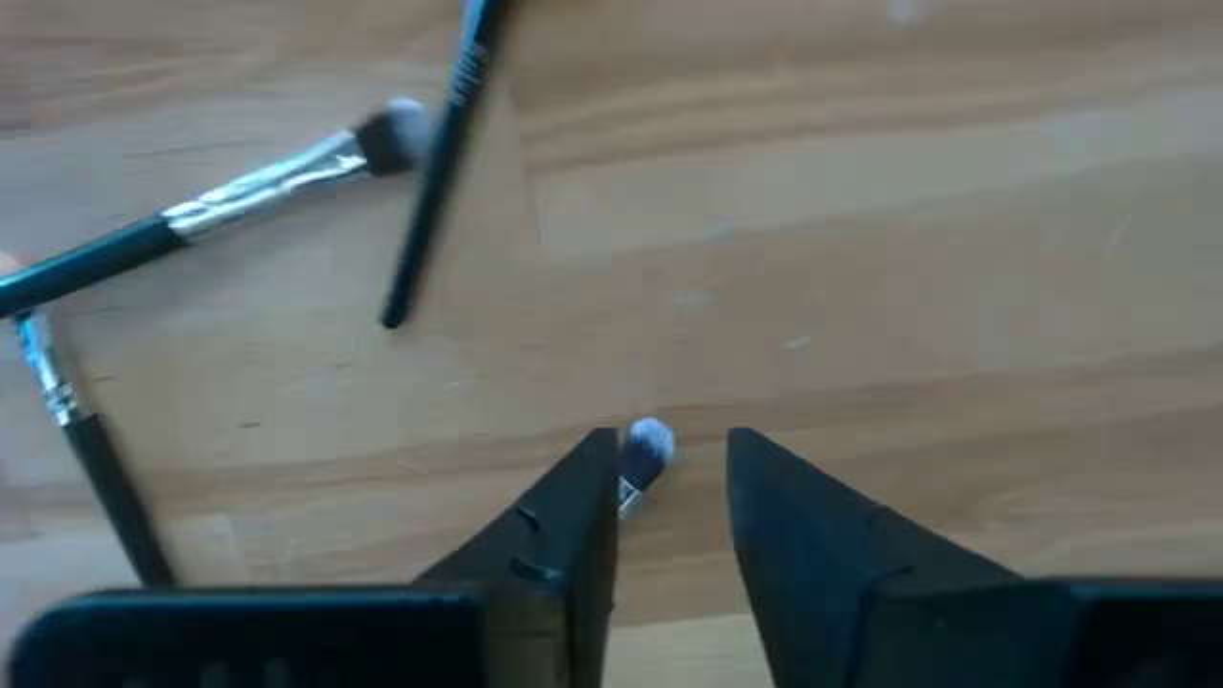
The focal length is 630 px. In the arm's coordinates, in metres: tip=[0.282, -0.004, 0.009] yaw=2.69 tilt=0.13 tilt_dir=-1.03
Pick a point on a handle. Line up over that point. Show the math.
Handle: at (86, 432)
Spot straight below the gripper: (685, 403)
Offset right in the picture: about -0.135 m
Offset up in the picture: about -0.011 m
Picture right, in the arm's axes = (cos(yaw), sin(yaw)) = (cos(2.69), sin(2.69)) = (-0.900, 0.436)
Picture up, in the arm's axes = (-sin(yaw), cos(yaw)) = (-0.436, -0.900)
Move = offset right * picture right + offset up * picture up = -0.135 * (-0.900, 0.436) + (-0.011) * (-0.436, -0.900) = (0.126, -0.049) m
Target = tip + move = (0.282, -0.004) + (0.126, -0.049) = (0.408, -0.053) m
Distance to move = sqrt(0.126^2 + (-0.049)^2) = 0.135 m
Already lined up (within 0.02 m)? 0.135 >= 0.02, so no
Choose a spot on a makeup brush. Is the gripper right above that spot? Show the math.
Makeup brush: at (375, 150)
Spot straight below the gripper: (685, 403)
Offset right in the picture: about -0.062 m
Offset up in the picture: about 0.051 m
Picture right, in the arm's axes = (cos(yaw), sin(yaw)) = (cos(2.69), sin(2.69)) = (-0.900, 0.436)
Picture up, in the arm's axes = (-sin(yaw), cos(yaw)) = (-0.436, -0.900)
Move = offset right * picture right + offset up * picture up = -0.062 * (-0.900, 0.436) + 0.051 * (-0.436, -0.900) = (0.034, -0.073) m
Target = tip + move = (0.282, -0.004) + (0.034, -0.073) = (0.316, -0.077) m
Distance to move = sqrt(0.034^2 + (-0.073)^2) = 0.081 m
Lined up (within 0.02 m)? 0.081 >= 0.02, so no
